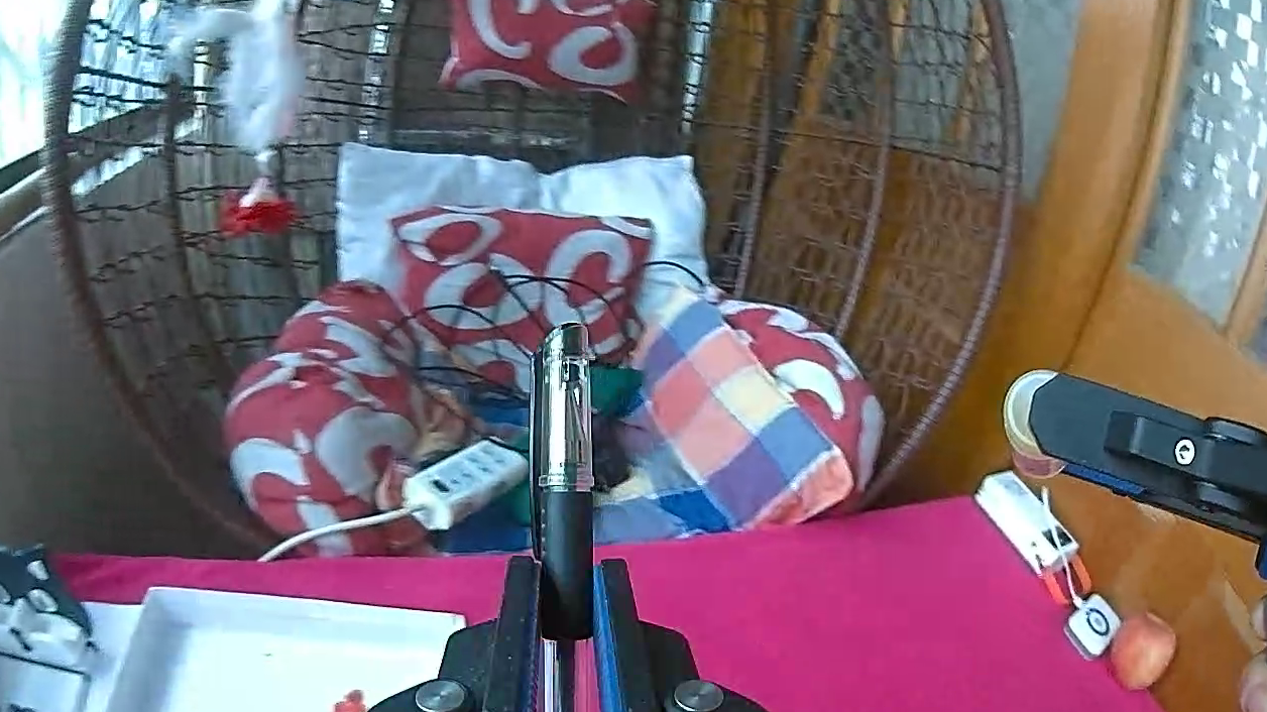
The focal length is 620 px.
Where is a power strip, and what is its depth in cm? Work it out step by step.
Pixel: (454, 487)
Edges: (449, 455), (481, 508)
Span in the image = √((481 - 449)² + (508 - 455)²) = 62 px
Actual span ≈ 5.9 cm
Depth = focal length · actual span / span in the image = 620 · 5.9 / 62 = 59.0 cm
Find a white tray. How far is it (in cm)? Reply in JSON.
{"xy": [213, 665], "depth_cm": 39.3}
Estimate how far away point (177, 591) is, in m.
0.396
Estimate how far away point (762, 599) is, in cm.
52.5
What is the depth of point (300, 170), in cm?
75.1
